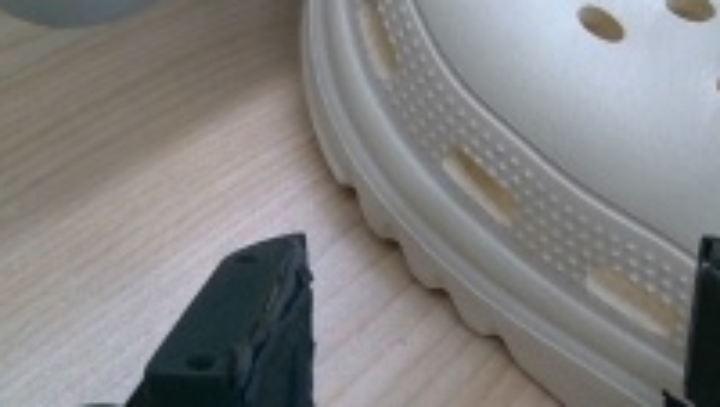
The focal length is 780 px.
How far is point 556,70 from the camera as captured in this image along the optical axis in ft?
0.463

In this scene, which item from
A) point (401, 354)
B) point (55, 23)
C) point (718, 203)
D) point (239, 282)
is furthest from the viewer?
point (55, 23)

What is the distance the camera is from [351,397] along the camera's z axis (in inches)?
6.51

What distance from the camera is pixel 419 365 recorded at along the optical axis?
0.562ft

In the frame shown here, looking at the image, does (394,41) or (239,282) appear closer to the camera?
(239,282)

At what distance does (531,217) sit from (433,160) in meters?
0.024

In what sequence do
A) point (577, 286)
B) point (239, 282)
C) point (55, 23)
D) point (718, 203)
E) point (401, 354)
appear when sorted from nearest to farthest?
point (239, 282) < point (718, 203) < point (577, 286) < point (401, 354) < point (55, 23)

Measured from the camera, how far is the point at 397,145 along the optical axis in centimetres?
16.5

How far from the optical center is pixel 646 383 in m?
0.149

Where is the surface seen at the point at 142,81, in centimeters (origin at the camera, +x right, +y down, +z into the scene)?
(-5.1, -2.8, 19.3)

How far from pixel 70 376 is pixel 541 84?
0.354 feet

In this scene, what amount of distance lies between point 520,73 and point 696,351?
64 millimetres

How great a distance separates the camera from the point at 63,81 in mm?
190

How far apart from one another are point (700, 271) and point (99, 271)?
123 millimetres

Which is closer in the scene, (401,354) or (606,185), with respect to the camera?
(606,185)

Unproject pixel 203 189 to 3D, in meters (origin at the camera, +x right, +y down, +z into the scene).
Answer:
(-0.035, -0.003, 0.183)

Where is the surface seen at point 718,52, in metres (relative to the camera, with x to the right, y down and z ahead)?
(0.062, -0.026, 0.134)

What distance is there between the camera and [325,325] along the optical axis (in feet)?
0.565

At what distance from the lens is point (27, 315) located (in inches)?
6.42

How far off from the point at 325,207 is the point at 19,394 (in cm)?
7.5

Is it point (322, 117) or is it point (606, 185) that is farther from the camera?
point (322, 117)

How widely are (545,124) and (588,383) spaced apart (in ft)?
0.184

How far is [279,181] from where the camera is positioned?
0.187 metres
